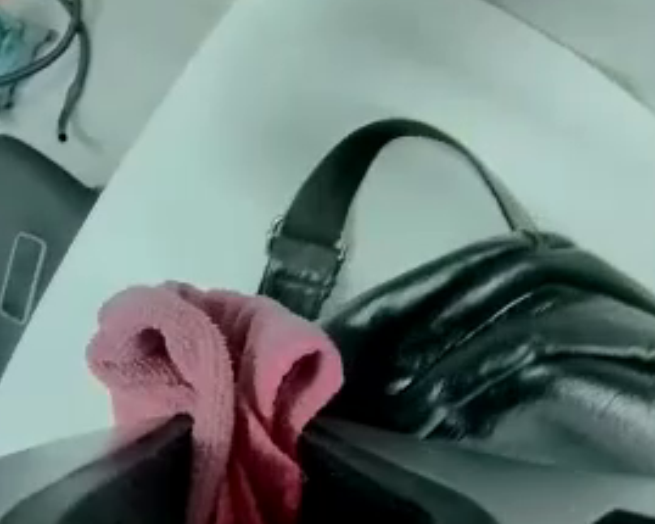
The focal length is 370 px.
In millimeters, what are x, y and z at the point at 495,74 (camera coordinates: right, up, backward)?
(103, 106, -202)

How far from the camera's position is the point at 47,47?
37.30 inches

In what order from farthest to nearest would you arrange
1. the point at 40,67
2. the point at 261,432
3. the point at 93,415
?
the point at 40,67 → the point at 93,415 → the point at 261,432

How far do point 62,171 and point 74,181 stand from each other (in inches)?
1.27

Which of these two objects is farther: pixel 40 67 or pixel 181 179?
pixel 40 67

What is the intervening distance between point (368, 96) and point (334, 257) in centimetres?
9.4

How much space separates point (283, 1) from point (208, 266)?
173 mm

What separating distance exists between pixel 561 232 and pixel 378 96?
0.13 meters

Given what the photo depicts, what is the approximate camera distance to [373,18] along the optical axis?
0.661ft

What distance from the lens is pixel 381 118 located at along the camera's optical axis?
0.20 metres

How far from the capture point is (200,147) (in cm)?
19.6

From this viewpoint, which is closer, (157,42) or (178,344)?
(178,344)

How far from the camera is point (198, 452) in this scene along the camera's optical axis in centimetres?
8.4

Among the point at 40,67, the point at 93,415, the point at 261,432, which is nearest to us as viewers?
the point at 261,432

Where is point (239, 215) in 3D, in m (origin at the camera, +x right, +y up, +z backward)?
(-0.047, 0.025, -0.195)

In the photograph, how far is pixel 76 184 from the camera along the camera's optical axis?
1.841 feet

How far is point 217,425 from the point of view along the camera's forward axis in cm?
8.5

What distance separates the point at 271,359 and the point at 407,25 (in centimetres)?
20.9

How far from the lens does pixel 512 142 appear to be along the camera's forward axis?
200mm

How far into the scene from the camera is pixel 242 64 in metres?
0.20

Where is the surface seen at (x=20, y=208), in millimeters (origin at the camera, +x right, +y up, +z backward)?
(-540, 92, -506)

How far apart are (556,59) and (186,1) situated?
1.23 m
